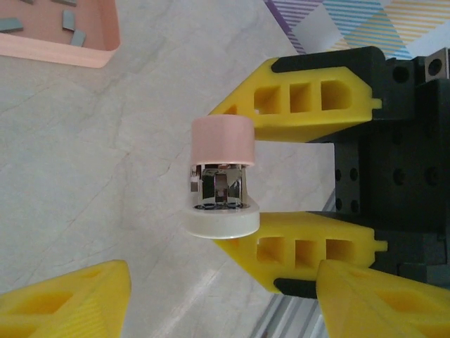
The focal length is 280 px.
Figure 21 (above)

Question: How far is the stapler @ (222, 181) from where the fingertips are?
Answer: Approximately 3.1cm.

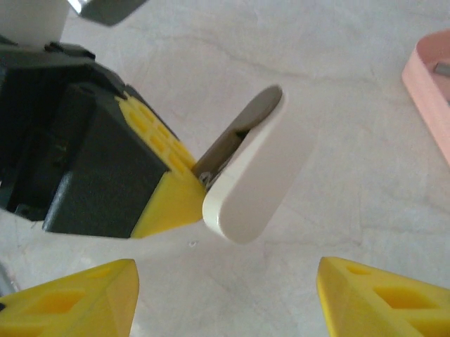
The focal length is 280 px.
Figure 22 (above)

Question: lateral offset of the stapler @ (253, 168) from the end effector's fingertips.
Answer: 1.1cm right to line up with the stapler @ (253, 168).

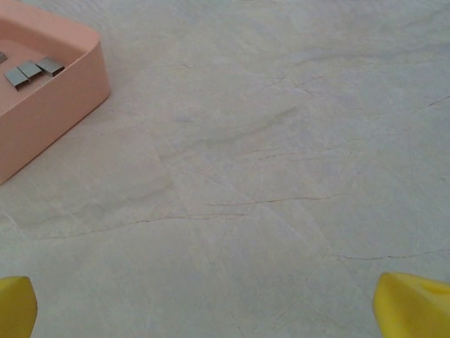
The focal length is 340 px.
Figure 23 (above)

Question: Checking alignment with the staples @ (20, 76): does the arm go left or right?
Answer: For the staples @ (20, 76), it's left.

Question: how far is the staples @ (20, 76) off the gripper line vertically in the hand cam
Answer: 1.5cm up relative to the gripper axis.

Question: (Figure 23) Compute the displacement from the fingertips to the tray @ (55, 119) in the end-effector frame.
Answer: The fingertips need to go 9.5cm left, 0.2cm up and 14.2cm forward.

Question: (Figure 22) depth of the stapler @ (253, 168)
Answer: Somewhere near 10.8cm.

